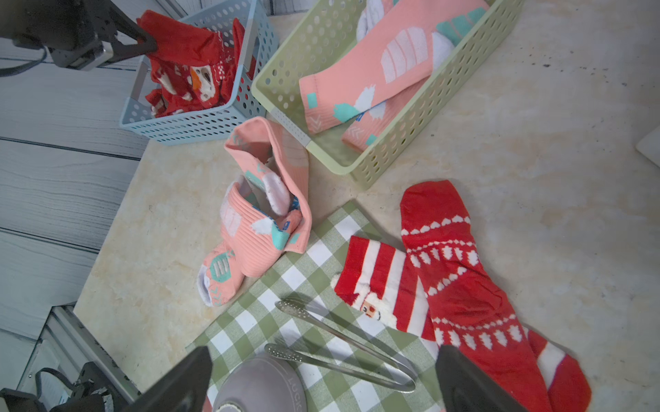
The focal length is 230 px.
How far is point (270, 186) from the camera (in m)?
0.279
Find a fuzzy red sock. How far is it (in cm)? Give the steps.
Location: (475, 322)
Endpoints: (433, 321), (500, 289)
Apparent size = √((500 − 433)² + (321 − 289)²) = 74 px
Physical size ≈ 7.0 cm
Distance from the camera = focal length × physical size / apparent size = 230 × 7.0 / 74 = 21.8 cm
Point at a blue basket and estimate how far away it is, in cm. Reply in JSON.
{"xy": [211, 123], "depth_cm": 39.1}
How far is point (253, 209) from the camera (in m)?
0.302
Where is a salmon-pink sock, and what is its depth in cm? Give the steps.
Location: (390, 60)
Endpoints: (369, 31), (411, 85)
Apparent size = √((411 − 369)² + (85 − 31)²) = 68 px
Physical size ≈ 8.3 cm
Distance from the camera = focal length × physical size / apparent size = 230 × 8.3 / 68 = 28.1 cm
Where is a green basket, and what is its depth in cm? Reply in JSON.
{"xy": [321, 39], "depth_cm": 33.7}
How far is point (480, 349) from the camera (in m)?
0.203
